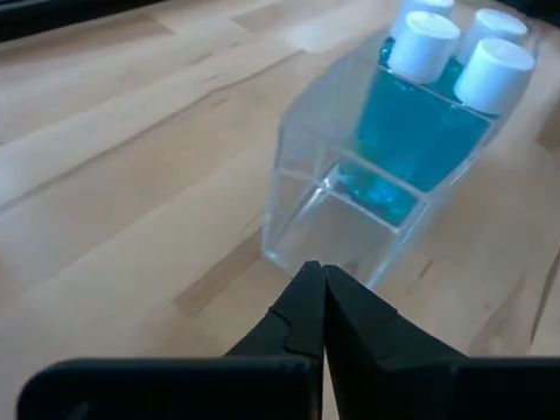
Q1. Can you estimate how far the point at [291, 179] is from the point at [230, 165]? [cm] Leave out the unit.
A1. 3.5

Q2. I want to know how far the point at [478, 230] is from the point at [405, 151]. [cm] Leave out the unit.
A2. 8.7

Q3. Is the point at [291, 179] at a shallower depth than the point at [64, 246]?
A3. No.

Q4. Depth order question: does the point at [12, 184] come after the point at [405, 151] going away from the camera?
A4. Yes.

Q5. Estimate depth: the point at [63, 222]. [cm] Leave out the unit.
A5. 17.6

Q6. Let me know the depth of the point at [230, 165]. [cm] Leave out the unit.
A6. 21.6

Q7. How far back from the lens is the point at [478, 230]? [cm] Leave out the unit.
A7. 21.2

